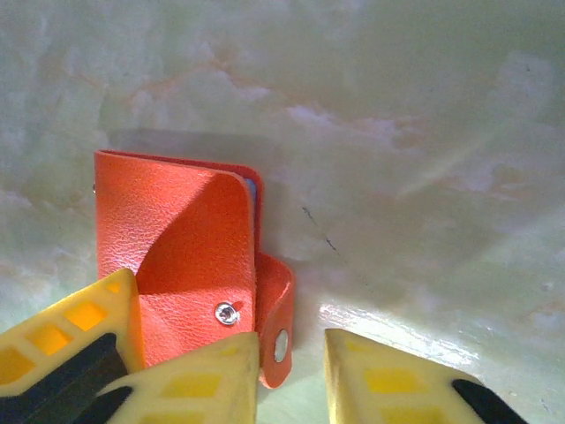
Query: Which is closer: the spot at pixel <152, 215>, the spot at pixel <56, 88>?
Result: spot at pixel <152, 215>
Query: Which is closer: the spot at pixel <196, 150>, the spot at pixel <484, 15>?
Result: spot at pixel <484, 15>
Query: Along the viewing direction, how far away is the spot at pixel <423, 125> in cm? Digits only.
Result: 10.0
